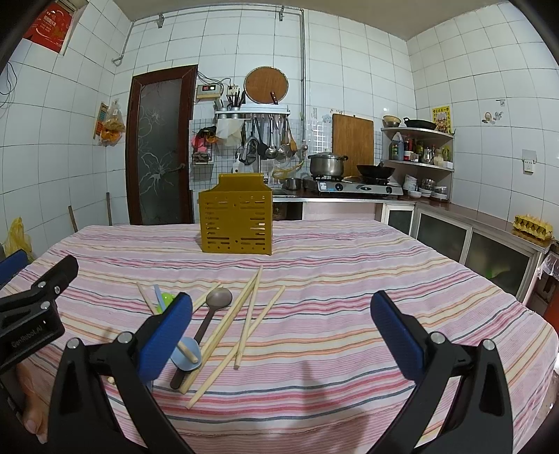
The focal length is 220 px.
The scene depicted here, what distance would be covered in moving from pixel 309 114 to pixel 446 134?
4.253 ft

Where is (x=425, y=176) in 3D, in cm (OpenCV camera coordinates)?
(146.9, -52.8, 177.7)

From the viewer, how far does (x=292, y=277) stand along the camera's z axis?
0.35 m

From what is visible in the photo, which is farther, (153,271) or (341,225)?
(341,225)

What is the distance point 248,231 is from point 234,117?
4.626ft

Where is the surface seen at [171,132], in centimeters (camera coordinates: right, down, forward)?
(-92.6, -81.8, 152.5)

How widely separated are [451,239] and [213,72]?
7.341ft

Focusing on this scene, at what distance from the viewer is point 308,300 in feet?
0.93

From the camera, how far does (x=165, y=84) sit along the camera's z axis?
1379 millimetres

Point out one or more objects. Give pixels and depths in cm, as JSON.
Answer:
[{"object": "yellow slotted utensil holder", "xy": [236, 223], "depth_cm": 43.2}, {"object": "light blue spoon", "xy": [193, 348], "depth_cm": 17.1}, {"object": "brown spoon", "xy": [217, 302], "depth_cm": 26.4}, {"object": "striped tablecloth", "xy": [349, 279], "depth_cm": 33.3}]

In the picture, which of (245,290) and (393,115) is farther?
(393,115)

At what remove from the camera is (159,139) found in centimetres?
152.4

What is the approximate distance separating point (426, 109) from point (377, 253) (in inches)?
89.28

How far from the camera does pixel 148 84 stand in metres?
1.34

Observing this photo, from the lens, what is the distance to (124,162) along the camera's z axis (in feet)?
4.91

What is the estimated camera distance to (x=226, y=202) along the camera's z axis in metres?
0.42

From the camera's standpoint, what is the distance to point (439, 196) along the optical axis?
5.045 feet

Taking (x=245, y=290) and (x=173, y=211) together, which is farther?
(x=173, y=211)
